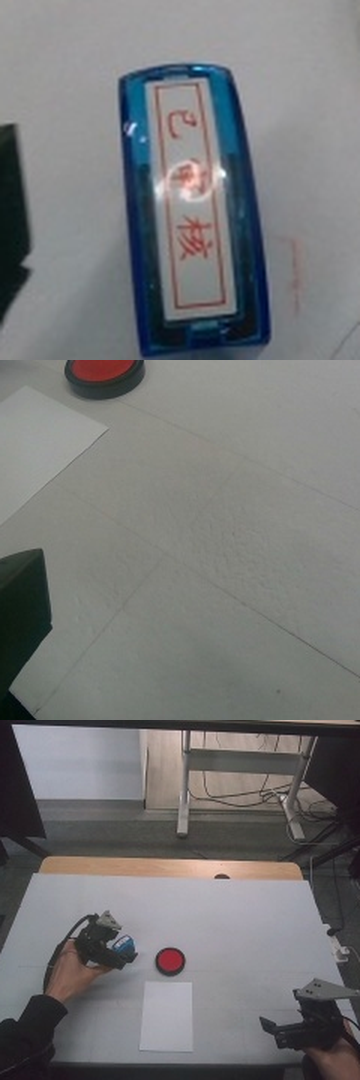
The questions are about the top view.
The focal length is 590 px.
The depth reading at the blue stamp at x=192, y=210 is 0.087 m.
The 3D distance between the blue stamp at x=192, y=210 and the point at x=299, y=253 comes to 0.061 m.
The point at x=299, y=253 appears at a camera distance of 0.140 m.
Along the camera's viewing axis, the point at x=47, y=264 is 0.139 m out.
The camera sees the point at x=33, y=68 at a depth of 0.160 m.
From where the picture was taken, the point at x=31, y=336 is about 0.133 m away.
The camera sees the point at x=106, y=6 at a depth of 0.168 m.
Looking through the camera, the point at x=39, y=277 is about 0.138 m away.
